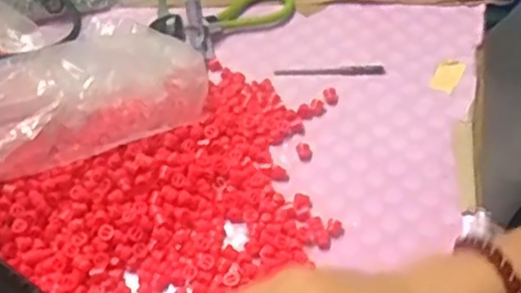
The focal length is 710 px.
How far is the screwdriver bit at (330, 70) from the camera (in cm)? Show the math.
Opposite edges: (275, 70), (385, 70)
Physical span: about 7.9 cm
Apparent span = 385 - 275 = 110 px
Depth = focal length * physical span / apparent span = 710 * 7.9 / 110 = 51.0 cm
